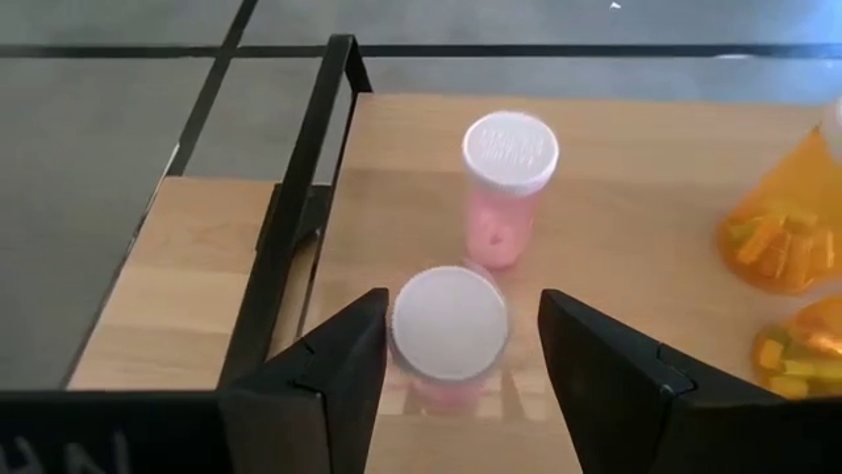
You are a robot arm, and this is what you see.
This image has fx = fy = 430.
teleop check: sideways distance from claw to the yellowish bottle @ <779, 232>? A rough figure will do.
Probably 11 centimetres right.
Camera view: the pink medicine bottle @ <509, 145> left or right of the gripper?
Right, as far as I can tell.
How far forward must the end effector still travel before its fingertips draw level with the pink medicine bottle @ <509, 145>? A rough figure will do.
Around 3 centimetres to go.
Please estimate how far the yellowish bottle @ <779, 232> lies ahead of the gripper tips along its pointing axis. A rough figure will do.
4 centimetres from the fingertips.
